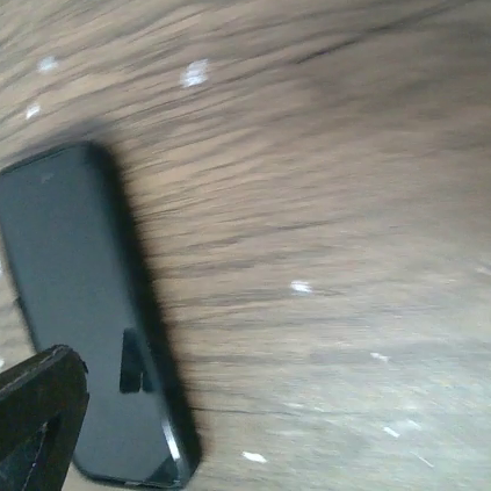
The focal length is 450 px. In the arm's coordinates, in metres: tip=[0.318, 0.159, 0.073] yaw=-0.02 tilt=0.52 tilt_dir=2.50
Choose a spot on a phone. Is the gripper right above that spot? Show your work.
Phone: at (67, 230)
Going straight down, the gripper lands at: (374, 293)
Gap right in the image ≈ -0.128 m
Gap up in the image ≈ 0.013 m
Image right, in the arm's axes = (cos(yaw), sin(yaw)) = (cos(-0.02), sin(-0.02)) = (1.000, -0.020)
Image up, in the arm's axes = (-sin(yaw), cos(yaw)) = (0.020, 1.000)
Move = gap right × image right + gap up × image up = -0.128 × (1.000, -0.020) + 0.013 × (0.020, 1.000) = (-0.128, 0.016) m
New position = tip + move = (0.318, 0.159) + (-0.128, 0.016) = (0.190, 0.175) m
Length of the move = √((-0.128)² + 0.016²) = 0.129 m
Lined up (within 0.02 m)? 0.129 ≥ 0.02, so no
